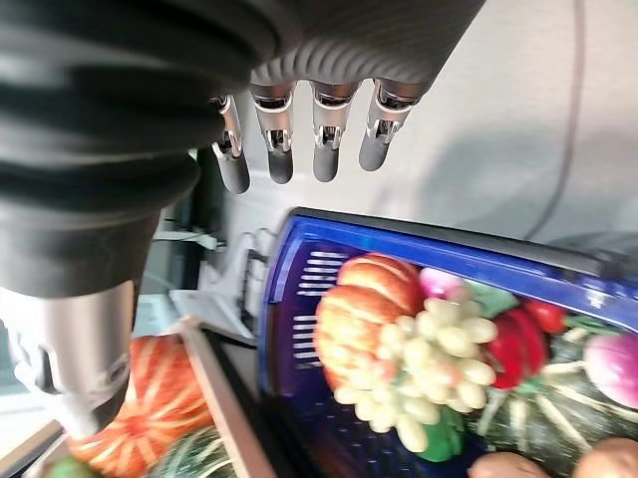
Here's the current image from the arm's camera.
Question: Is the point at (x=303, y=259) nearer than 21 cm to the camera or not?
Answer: Nope

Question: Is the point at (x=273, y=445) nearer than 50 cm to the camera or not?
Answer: Yep

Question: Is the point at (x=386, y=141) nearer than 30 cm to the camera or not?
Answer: Yep

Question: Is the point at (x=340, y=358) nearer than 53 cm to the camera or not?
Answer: Yep

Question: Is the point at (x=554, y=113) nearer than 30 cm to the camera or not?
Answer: Nope

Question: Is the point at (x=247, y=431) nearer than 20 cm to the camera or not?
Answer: Nope

